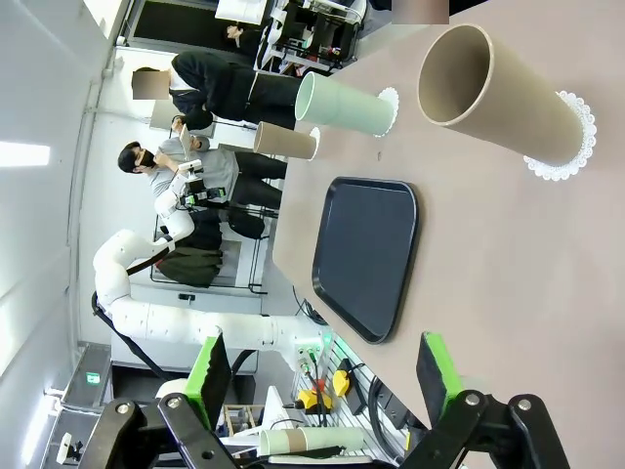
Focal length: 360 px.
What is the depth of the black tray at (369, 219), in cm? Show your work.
True size ≈ 26.5 cm
Edge pixels: (350, 325), (377, 179)
Size in pixels = √((377 − 350)² + (325 − 179)²) = 148 px
Depth = focal length × true size / size in pixels = 360 × 26.5 / 148 = 64.5 cm
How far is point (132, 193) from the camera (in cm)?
383.6
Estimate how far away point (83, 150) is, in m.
3.352
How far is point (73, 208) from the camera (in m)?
3.413
